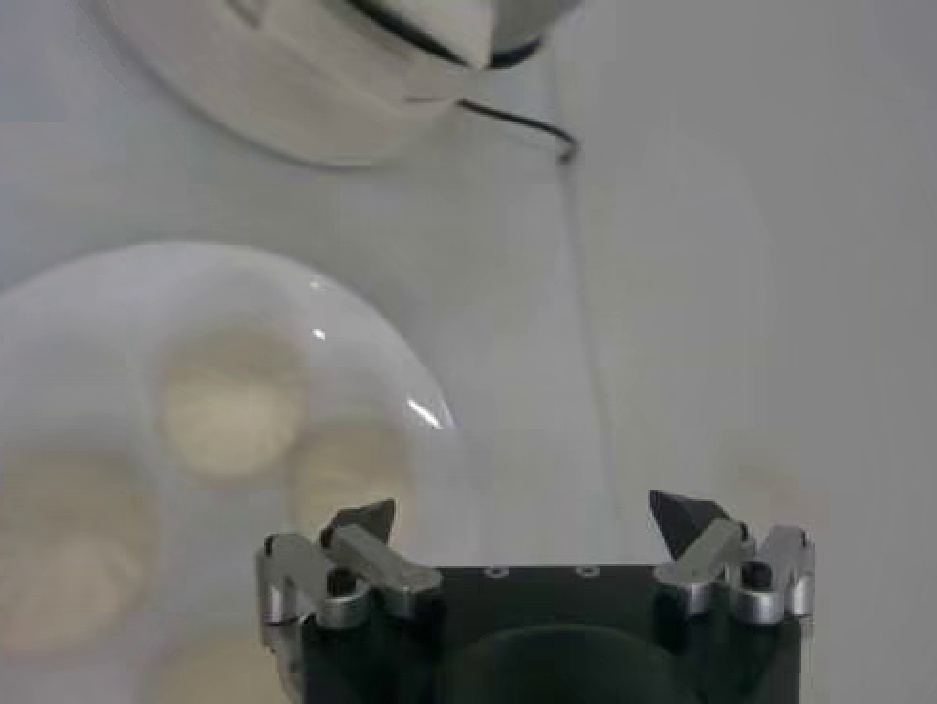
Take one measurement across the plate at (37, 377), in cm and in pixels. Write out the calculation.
Physical span ≈ 18.8 cm
Edge pixels: (46, 275), (197, 630)
Span in the image = √((197 − 46)² + (630 − 275)²) = 386 px
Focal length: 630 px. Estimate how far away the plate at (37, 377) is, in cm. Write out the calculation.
Distance from the camera = focal length × physical span ÷ span in the image = 630 × 18.8 ÷ 386 = 30.7 cm
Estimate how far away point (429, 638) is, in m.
0.14
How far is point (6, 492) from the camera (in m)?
0.27
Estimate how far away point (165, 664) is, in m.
0.30
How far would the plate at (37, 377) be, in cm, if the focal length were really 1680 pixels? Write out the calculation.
Distance from the camera = focal length × physical span ÷ span in the image = 1680 × 18.8 ÷ 386 = 81.8 cm
